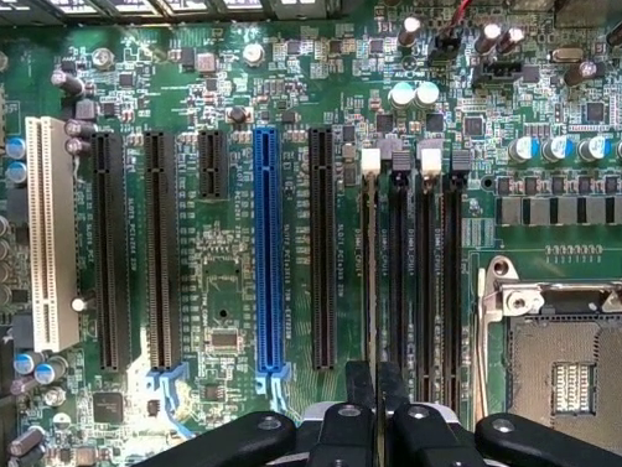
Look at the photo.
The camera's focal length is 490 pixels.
Any ram in view? True or false?
True.
From this vantage point, how far off is the blue socket?
7.1 inches.
From the camera, how far is the open processor socket?
7.1 inches.
